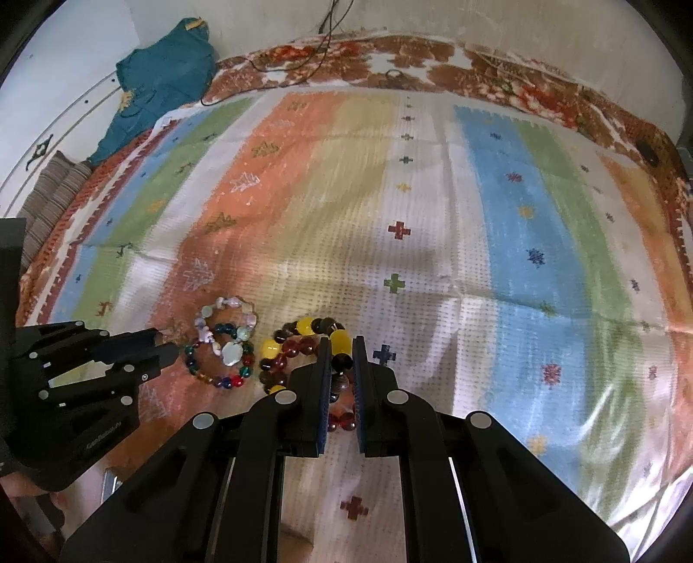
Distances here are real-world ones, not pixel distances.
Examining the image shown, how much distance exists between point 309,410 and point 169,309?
0.220 meters

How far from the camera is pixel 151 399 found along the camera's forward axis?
17.3 centimetres

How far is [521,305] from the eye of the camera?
18.7cm

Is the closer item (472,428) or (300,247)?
(472,428)

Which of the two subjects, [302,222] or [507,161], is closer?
[302,222]

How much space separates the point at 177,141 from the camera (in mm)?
403

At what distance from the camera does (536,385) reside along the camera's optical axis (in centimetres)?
15.5

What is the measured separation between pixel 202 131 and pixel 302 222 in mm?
357

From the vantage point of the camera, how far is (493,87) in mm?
403

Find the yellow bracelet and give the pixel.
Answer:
(303,345)

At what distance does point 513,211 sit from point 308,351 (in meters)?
0.248

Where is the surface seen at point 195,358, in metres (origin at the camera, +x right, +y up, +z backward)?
(-0.129, -0.064, -0.196)

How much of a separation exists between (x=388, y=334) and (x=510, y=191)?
22.5cm

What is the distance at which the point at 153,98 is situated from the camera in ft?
1.512

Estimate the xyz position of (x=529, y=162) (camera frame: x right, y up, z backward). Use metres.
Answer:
(0.264, 0.174, -0.286)

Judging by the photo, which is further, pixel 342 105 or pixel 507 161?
pixel 342 105

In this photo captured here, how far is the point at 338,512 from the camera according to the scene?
0.131 metres

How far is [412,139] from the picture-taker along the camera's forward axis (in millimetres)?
311
